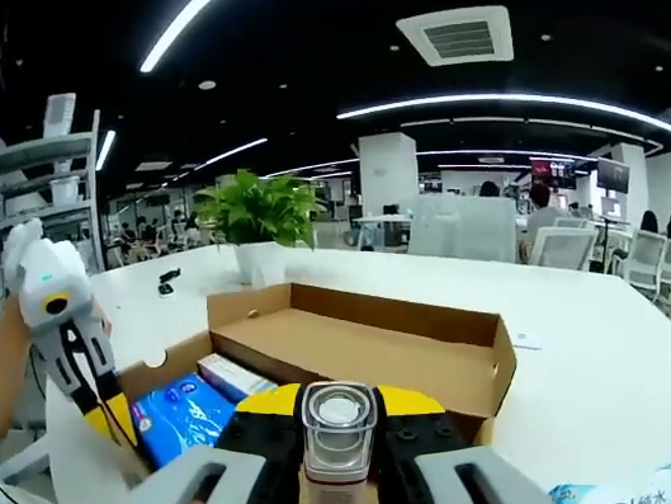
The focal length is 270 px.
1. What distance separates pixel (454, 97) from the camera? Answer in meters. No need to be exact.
about 2.97 meters
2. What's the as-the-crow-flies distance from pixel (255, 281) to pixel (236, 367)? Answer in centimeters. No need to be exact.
about 51 centimeters
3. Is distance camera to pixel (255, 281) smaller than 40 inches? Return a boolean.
true
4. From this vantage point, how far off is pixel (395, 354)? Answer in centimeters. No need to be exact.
about 24 centimeters
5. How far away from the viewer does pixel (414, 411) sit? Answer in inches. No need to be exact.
about 3 inches
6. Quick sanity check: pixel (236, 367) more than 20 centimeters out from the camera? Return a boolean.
true
